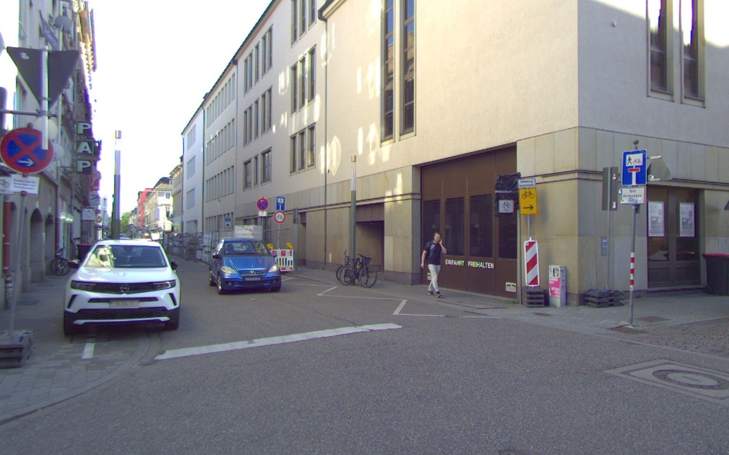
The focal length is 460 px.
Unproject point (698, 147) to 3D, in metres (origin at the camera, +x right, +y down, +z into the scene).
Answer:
(9.14, -2.12, 12.78)

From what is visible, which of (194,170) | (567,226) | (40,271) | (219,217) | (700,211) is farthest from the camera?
(194,170)

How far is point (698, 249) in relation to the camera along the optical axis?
504 inches

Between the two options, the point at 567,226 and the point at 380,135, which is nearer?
the point at 567,226

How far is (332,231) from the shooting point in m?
22.0

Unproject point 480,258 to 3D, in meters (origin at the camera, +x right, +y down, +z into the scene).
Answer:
(3.49, 0.89, 14.01)

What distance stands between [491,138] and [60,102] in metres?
19.2

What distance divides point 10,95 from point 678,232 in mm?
17269

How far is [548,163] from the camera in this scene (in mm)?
11310

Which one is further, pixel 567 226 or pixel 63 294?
pixel 567 226

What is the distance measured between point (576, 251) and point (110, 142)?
12.3 meters

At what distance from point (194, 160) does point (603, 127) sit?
177ft

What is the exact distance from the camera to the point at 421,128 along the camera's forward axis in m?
15.9

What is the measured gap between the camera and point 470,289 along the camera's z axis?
14.0m

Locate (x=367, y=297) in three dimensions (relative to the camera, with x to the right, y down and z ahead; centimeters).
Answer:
(8, 171, 1187)

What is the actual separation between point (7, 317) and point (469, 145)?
11771 mm

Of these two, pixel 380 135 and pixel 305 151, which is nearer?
pixel 380 135

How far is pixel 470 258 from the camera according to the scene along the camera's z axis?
47.0 feet

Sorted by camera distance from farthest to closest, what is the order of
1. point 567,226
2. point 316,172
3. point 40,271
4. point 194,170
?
1. point 194,170
2. point 316,172
3. point 40,271
4. point 567,226

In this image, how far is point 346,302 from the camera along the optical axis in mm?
10768

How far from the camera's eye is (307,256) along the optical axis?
81.5ft

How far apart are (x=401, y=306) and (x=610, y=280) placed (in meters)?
5.17

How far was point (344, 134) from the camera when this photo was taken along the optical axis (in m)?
21.0
